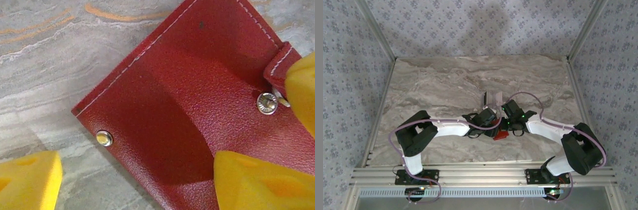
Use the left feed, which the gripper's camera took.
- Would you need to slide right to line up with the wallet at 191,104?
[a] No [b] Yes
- b
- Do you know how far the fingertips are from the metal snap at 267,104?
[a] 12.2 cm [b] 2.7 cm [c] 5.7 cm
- c
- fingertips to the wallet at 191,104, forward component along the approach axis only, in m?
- 0.010 m
